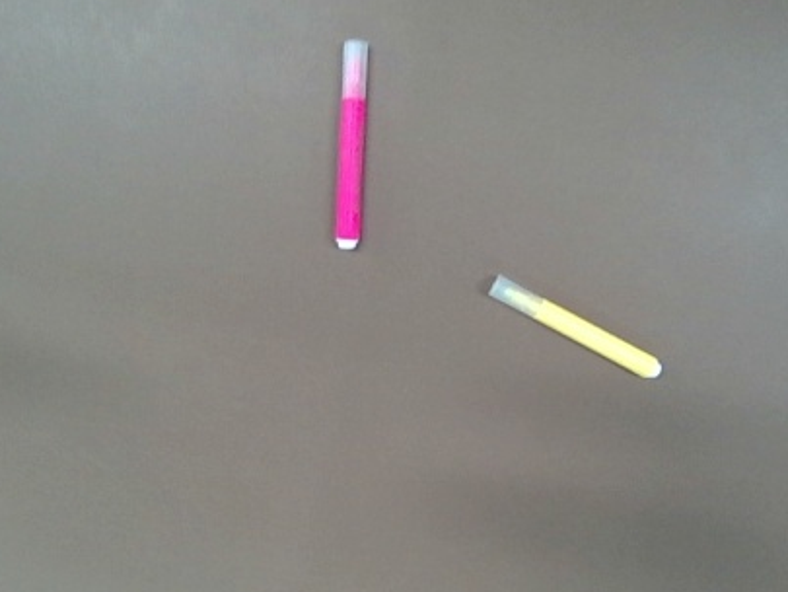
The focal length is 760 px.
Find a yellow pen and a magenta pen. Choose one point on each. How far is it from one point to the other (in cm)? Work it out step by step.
Yellow pen: pixel (504, 293), depth ≈ 52.0 cm
Magenta pen: pixel (349, 172), depth ≈ 50.1 cm
Gap across the image ≈ 13.2 cm
Depth gap = 52.0 - 50.1 = 1.9 cm
Total distance = √(gap across the image² + depth gap²) = √(13.2² + 1.9²) = 13.3 cm
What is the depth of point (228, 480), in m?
0.554
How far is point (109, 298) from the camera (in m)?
0.527
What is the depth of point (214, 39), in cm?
48.9
